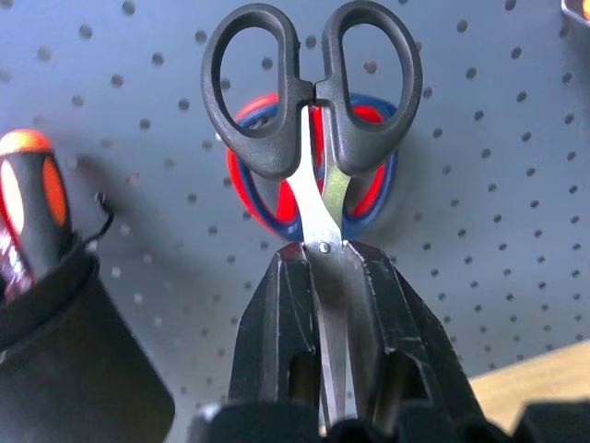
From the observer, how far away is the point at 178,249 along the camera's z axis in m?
0.229

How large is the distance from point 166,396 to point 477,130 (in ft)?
0.778

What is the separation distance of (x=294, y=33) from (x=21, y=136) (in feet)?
0.497

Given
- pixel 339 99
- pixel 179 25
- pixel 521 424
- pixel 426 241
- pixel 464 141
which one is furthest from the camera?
pixel 426 241

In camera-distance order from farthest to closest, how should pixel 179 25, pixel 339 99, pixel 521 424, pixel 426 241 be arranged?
pixel 426 241
pixel 179 25
pixel 339 99
pixel 521 424

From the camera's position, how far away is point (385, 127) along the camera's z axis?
0.316 feet

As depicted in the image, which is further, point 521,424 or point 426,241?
point 426,241

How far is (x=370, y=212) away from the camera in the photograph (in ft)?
0.654

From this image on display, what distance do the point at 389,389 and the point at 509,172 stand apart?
7.68 inches

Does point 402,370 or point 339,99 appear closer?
point 402,370

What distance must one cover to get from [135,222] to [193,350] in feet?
0.382

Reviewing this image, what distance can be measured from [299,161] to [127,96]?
13.1 cm

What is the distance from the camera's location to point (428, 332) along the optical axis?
70 millimetres

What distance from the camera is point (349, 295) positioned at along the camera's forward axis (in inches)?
3.66

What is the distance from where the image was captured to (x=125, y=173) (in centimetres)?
20.2

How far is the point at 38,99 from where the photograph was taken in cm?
18.1

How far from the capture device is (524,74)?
0.187 meters

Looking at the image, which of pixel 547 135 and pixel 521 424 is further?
pixel 547 135

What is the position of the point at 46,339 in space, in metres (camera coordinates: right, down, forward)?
(-0.108, 0.050, 0.157)

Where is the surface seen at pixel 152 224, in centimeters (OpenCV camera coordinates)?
(-8.5, 0.0, 21.9)

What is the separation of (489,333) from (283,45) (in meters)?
0.278

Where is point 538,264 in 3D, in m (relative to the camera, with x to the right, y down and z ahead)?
(0.172, 0.028, 0.251)

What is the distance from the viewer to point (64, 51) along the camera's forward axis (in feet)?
0.564
